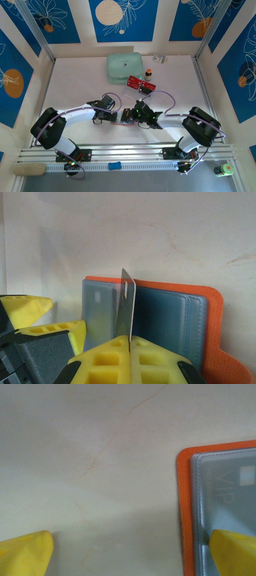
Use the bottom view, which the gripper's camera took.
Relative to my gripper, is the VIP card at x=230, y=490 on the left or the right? Right.
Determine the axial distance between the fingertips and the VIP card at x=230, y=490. Roughly 10 mm.
